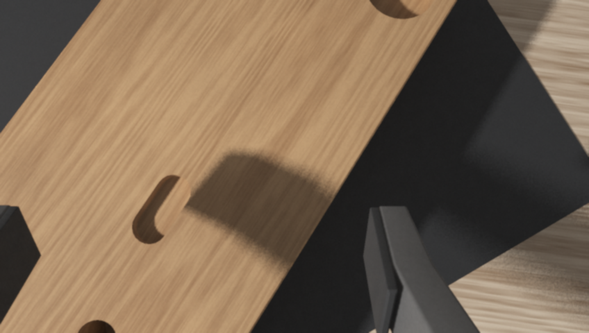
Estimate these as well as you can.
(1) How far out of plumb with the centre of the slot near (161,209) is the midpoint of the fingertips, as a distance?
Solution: 20mm
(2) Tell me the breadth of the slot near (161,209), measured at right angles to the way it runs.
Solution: 11mm
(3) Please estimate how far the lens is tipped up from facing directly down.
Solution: 8°
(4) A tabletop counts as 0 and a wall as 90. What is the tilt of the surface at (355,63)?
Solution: 0°
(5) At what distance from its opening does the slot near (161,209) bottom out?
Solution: 5mm
